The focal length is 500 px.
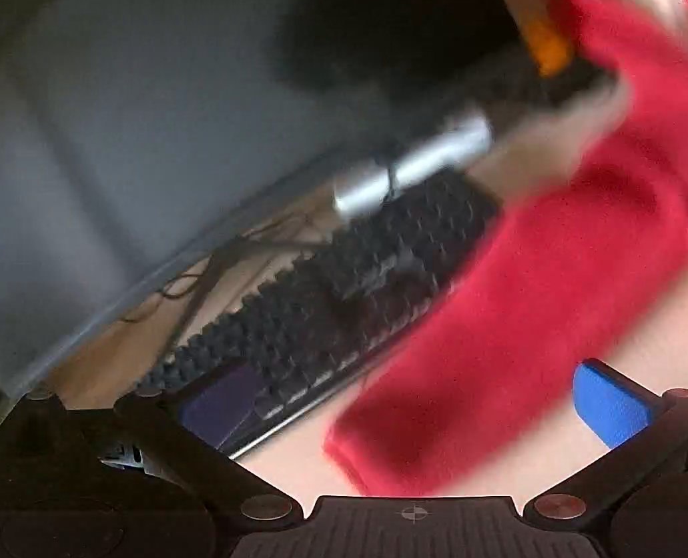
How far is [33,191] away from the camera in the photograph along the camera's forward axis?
14.66 inches

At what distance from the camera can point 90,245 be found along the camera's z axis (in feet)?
1.335

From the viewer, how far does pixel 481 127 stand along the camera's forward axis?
17.85 inches

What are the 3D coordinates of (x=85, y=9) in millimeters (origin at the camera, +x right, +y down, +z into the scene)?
(-207, -200, 308)

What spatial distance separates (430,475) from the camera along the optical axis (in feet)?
0.860

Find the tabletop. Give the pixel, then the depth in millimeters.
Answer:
[664,354], 232 millimeters

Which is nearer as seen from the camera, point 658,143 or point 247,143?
point 658,143

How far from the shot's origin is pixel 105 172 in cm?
37.7

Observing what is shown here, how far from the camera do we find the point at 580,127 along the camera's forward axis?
400 mm

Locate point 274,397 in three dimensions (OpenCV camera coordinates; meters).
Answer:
(-0.051, 0.085, 0.354)

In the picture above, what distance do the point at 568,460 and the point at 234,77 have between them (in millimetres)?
346

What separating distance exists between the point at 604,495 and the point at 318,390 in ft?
0.955

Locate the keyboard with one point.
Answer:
(330, 314)

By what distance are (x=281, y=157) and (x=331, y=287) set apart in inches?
4.44

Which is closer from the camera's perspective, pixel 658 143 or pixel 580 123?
pixel 658 143

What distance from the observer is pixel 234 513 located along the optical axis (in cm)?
6.5

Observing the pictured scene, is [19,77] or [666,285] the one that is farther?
[19,77]

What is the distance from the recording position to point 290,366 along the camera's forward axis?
0.362m
